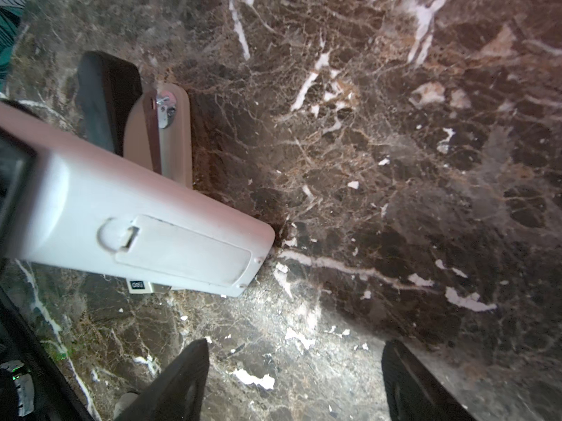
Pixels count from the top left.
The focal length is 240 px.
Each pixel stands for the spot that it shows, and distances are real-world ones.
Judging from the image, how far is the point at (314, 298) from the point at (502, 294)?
Around 0.094 m.
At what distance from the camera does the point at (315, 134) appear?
It's about 0.151 m away.
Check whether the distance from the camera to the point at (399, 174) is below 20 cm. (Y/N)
Y
